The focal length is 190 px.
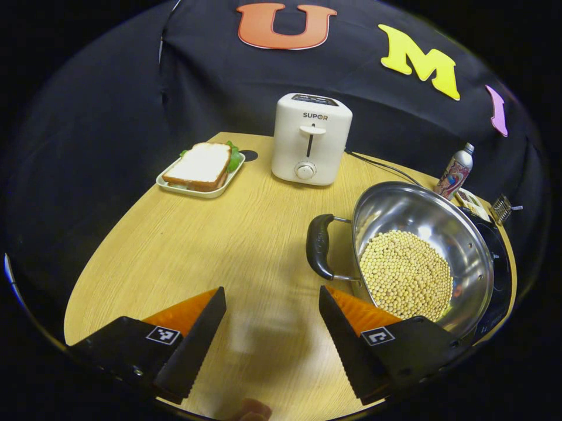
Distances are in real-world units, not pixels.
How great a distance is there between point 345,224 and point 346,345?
0.207 m

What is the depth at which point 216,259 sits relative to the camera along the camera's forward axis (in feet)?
0.666

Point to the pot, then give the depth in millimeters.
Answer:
[422, 258], 211 millimeters

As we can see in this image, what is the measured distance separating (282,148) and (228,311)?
26.7 cm

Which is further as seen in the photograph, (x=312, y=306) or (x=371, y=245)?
(x=371, y=245)

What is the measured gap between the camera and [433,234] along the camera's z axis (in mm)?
231

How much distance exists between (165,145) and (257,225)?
596 mm

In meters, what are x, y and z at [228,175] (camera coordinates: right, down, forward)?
(-0.091, -0.069, 0.313)

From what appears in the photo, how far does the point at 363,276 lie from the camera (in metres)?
0.126

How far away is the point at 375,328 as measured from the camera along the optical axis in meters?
0.067

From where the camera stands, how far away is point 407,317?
146 mm

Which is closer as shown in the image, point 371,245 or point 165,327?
point 165,327

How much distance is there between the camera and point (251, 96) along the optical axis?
1.550 ft

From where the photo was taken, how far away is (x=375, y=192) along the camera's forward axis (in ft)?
0.732

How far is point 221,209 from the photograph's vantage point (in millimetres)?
263

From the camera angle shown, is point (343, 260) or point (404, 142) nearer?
point (343, 260)

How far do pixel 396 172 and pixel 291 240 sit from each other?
369 millimetres

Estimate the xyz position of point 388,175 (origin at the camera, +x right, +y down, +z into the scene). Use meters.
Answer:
(0.260, -0.097, 0.393)
